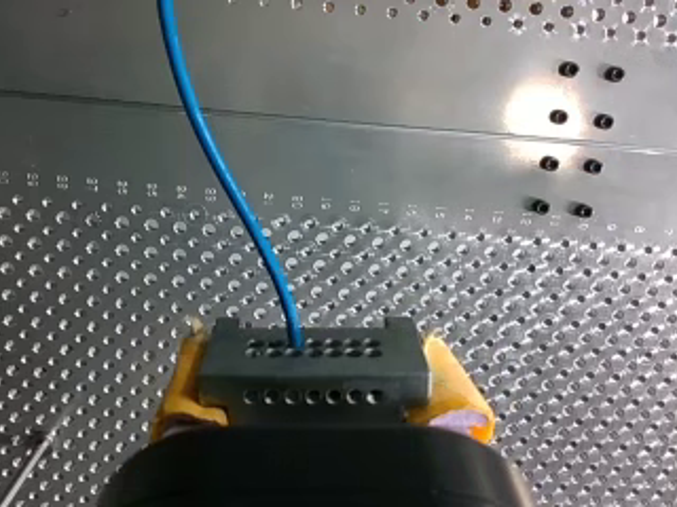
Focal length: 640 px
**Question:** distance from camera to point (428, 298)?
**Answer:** 46.8 centimeters

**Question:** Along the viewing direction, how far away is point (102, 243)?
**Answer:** 43.8 centimeters

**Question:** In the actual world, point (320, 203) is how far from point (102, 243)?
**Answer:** 15.5 centimeters

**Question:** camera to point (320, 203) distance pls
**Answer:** 44.0 centimeters

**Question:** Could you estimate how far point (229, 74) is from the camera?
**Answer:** 41.3 centimeters

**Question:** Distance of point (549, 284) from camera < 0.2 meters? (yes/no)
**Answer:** No

